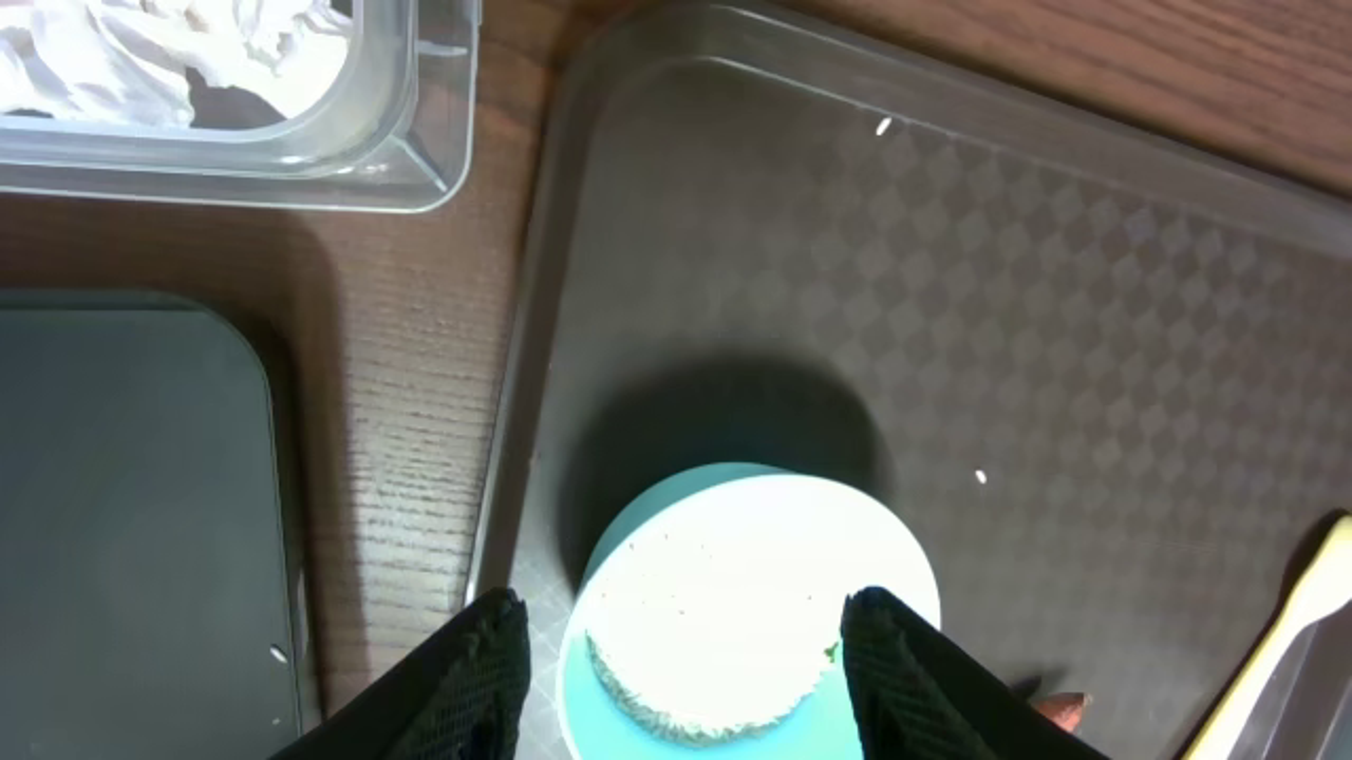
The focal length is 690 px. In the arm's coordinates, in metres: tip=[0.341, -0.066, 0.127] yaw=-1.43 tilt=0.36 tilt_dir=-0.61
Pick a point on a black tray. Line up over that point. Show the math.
Black tray: pixel (894, 281)
Where the gripper would land: (574, 407)
Offset right in the picture ≈ 0.113 m
Offset up in the picture ≈ 0.041 m
Picture right, in the arm's axes = (cos(yaw), sin(yaw)) = (cos(-1.43), sin(-1.43)) = (0.140, -0.990)
Picture up, in the arm's axes = (-sin(yaw), cos(yaw)) = (0.990, 0.140)
Move = offset right × picture right + offset up × picture up = 0.113 × (0.140, -0.990) + 0.041 × (0.990, 0.140) = (0.056, -0.106) m
Target = tip + move = (0.341, -0.066) + (0.056, -0.106) = (0.397, -0.172) m
Length of the move = √(0.056² + (-0.106)²) = 0.120 m
Lined up already (within 0.02 m)? 0.120 ≥ 0.02, so no
